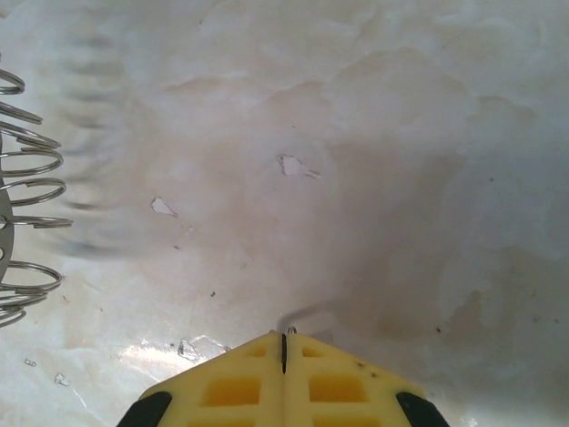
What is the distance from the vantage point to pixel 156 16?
0.136m

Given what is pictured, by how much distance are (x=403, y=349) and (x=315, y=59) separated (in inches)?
4.10

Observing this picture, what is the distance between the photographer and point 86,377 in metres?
0.138

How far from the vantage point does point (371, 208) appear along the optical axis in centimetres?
12.2

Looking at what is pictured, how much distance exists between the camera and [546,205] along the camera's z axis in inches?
4.46

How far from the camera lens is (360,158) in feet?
0.404

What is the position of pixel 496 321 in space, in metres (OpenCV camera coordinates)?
(0.069, 0.035, 0.115)

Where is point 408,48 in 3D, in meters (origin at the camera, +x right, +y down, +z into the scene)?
(0.042, -0.056, 0.121)

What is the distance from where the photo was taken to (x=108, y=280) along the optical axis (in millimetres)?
137

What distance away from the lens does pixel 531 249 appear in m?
0.114

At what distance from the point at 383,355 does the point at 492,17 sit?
11.8 cm

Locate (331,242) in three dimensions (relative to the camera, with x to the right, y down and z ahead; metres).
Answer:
(0.016, 0.010, 0.124)

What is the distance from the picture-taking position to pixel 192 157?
0.133m

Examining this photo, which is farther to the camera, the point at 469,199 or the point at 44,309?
the point at 44,309

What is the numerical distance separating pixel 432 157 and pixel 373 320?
0.058 meters

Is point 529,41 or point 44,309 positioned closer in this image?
point 529,41

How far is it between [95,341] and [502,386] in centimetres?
14.7

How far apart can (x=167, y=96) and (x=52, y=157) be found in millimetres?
54

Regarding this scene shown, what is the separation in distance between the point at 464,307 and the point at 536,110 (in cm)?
6.7

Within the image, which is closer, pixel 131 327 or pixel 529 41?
pixel 529 41

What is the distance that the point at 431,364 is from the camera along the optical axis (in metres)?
0.118
